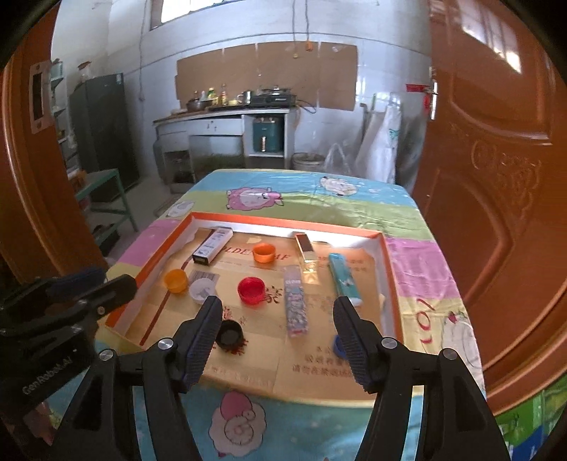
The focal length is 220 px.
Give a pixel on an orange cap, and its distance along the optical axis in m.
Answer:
(264,253), 0.297 m

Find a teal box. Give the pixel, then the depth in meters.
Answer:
[344,278], 0.245 meters

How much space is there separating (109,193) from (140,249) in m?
2.41

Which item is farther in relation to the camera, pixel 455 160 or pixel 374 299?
pixel 455 160

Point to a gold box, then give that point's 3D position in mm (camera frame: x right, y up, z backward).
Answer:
(307,253), at (34, -12, -274)

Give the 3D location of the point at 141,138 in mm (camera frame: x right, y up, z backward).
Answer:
(-1733, 1314, -2111)

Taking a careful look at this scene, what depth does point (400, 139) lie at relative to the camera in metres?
1.26

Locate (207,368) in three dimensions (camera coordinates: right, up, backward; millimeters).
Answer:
(-69, -120, -176)

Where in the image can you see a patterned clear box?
[296, 301]

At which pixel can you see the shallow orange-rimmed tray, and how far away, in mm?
[386,270], 245 mm

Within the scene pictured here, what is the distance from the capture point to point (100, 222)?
4.833 feet

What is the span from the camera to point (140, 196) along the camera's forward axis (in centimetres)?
196.9

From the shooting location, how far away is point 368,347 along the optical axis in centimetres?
7.4

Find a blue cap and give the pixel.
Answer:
(338, 346)

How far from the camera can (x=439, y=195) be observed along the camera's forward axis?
0.65 meters

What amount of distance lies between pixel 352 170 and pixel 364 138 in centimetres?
34.2

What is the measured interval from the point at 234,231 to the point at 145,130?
268.0 cm

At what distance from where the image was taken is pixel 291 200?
0.42m

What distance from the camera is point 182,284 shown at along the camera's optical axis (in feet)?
0.78

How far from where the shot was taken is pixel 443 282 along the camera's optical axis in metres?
0.25

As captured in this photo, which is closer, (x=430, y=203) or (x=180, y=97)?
(x=430, y=203)

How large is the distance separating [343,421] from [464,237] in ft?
2.12

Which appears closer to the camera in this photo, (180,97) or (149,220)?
(149,220)
